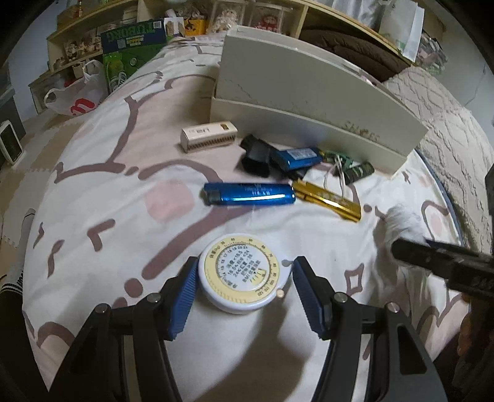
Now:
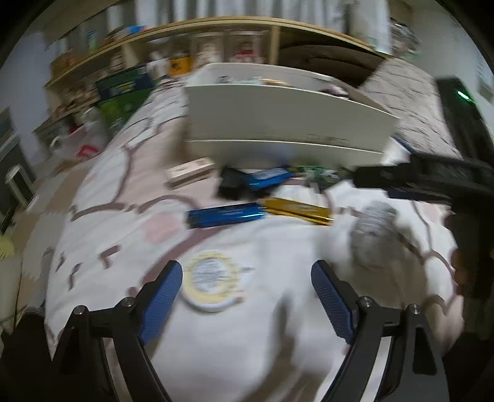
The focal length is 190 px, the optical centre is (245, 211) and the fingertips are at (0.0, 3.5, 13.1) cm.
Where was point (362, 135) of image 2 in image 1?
[393, 136]
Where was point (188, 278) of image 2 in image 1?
[210, 268]
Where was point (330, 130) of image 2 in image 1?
[366, 123]
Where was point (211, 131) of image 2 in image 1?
[240, 92]
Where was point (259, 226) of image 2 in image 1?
[291, 212]
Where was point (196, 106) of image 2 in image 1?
[230, 60]
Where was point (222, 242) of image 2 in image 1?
[249, 227]
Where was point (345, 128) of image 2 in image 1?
[379, 124]
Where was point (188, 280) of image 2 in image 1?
[210, 271]
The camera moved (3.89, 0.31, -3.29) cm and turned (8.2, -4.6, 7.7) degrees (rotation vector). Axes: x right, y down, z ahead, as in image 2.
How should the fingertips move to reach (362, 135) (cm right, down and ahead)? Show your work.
Same point in image 1: (393, 136)
Lens distortion: too large to triangulate
Estimated depth ≈ 22.0 cm
Right of the camera ≈ 17.0 cm
Down from the camera ≈ -11.0 cm
From the fingertips = (right, down, depth) - fingertips = (17.0, -11.0, 22.0) - (0.0, 3.5, 13.1) = (17.0, -14.5, 8.9) cm
Is that point where the fingertips would close? no
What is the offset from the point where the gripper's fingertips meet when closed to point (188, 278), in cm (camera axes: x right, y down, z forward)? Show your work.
Same point in image 1: (210, 268)
Lens distortion: too large to triangulate
Estimated depth ≈ 14.0 cm
Right of the camera ≈ -4.6 cm
Down from the camera ≈ 5.3 cm
From the fingertips = (right, down, depth) - fingertips = (-4.6, 5.3, 14.0) - (0.0, 3.5, 13.1) = (-4.6, 1.8, 0.9) cm
Is that point where the fingertips would close? no
